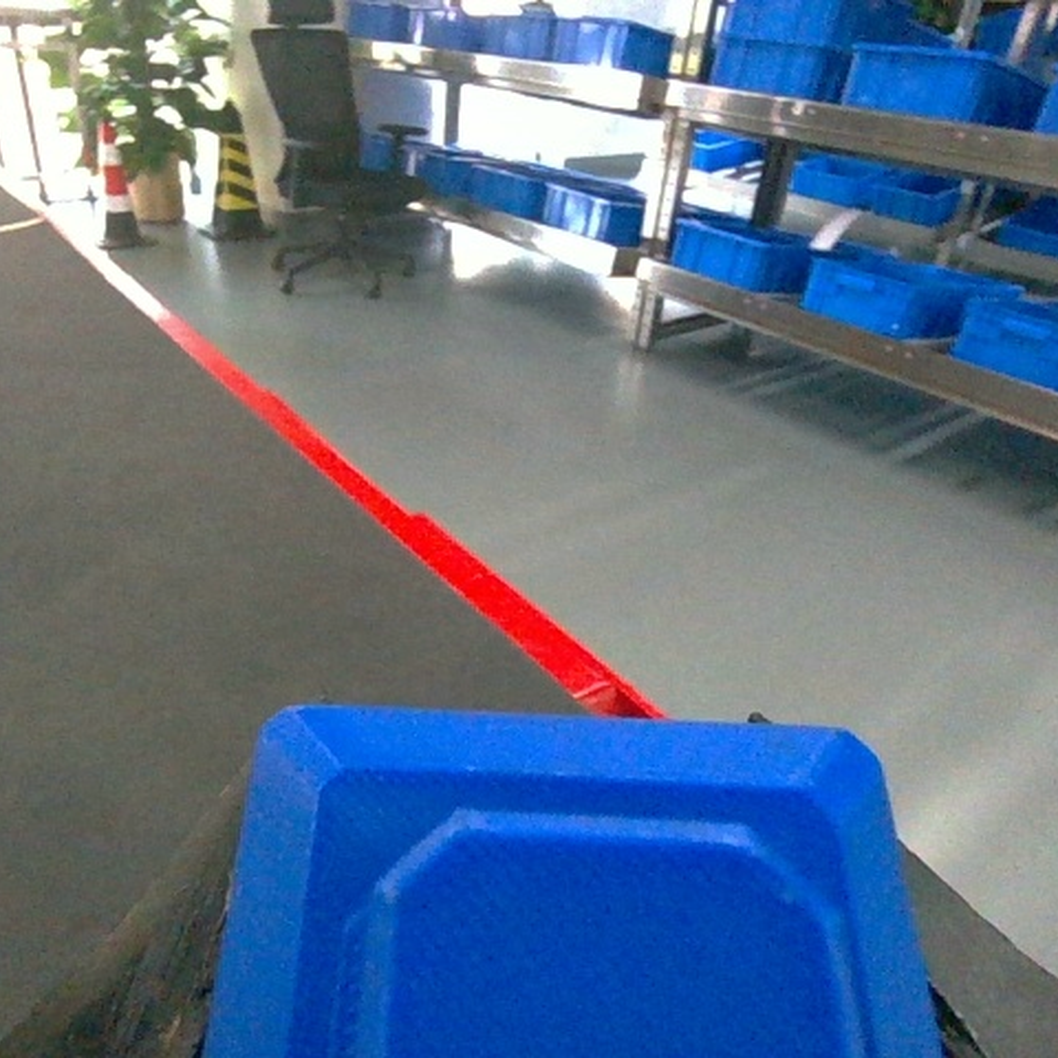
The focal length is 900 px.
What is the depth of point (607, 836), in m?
0.060
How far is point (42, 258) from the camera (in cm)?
119.0
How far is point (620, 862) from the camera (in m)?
0.060
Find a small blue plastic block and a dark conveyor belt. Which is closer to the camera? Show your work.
Small blue plastic block: pixel (466, 882), depth ~ 5.9 cm
Dark conveyor belt: pixel (34, 574), depth ~ 59.6 cm
Comparison: 5.9 < 59.6
Closer to the camera: small blue plastic block
